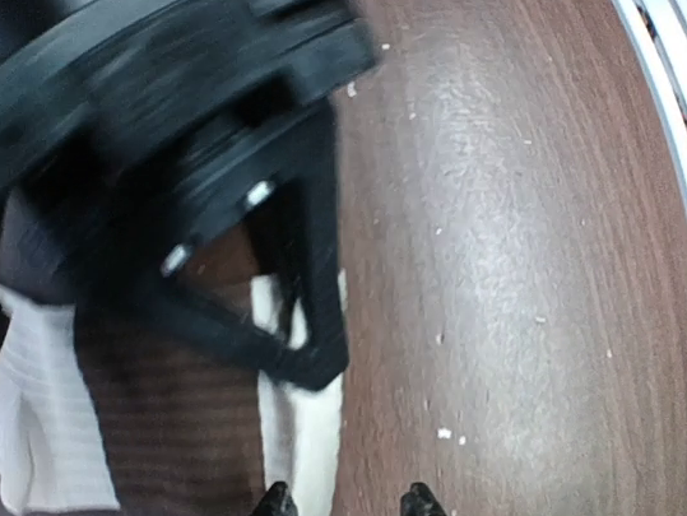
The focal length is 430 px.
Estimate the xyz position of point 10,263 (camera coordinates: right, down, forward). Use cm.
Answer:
(-13.2, 0.0, 13.6)

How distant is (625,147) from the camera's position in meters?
0.15

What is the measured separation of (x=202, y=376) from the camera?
0.445 feet

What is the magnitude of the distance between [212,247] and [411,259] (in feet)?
0.22

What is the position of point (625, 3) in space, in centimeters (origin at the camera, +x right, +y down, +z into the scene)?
(13.8, -12.8, 15.6)

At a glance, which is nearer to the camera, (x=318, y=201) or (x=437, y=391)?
(x=318, y=201)

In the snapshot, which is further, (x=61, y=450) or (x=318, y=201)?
(x=61, y=450)

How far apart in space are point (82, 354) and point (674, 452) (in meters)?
0.24

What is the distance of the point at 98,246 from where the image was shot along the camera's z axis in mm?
66

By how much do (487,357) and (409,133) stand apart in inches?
3.23

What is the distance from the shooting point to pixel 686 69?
151mm

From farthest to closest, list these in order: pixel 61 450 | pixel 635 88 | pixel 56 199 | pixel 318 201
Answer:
pixel 635 88, pixel 61 450, pixel 318 201, pixel 56 199

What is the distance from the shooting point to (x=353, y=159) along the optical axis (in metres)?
0.14

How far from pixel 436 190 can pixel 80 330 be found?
0.451 ft

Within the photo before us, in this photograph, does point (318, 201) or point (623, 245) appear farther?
point (623, 245)

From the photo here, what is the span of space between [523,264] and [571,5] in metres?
0.13

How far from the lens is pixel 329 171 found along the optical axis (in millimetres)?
94

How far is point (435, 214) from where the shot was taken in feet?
0.47

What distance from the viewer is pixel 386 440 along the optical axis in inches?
5.27

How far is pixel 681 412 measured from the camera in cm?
13.5

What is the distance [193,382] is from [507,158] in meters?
0.14

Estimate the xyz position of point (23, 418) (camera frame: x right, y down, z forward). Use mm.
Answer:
(-126, 61, 128)

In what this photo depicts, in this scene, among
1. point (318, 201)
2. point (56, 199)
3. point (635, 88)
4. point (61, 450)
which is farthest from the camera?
point (635, 88)
